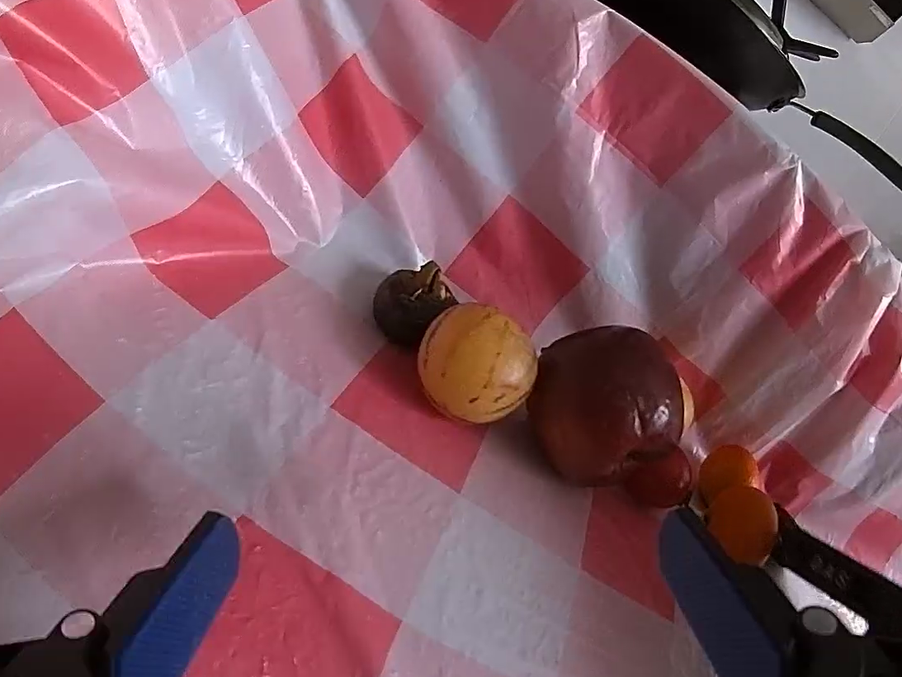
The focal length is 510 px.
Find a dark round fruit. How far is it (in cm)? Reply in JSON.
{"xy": [408, 307], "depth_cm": 21.3}
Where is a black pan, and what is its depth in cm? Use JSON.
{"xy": [681, 16], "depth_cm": 33.9}
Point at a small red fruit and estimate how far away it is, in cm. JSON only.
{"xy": [663, 479], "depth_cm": 21.6}
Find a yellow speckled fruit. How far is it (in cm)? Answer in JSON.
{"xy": [477, 365], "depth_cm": 17.9}
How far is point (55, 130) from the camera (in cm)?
11.6
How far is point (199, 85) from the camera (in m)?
0.16
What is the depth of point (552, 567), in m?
0.18
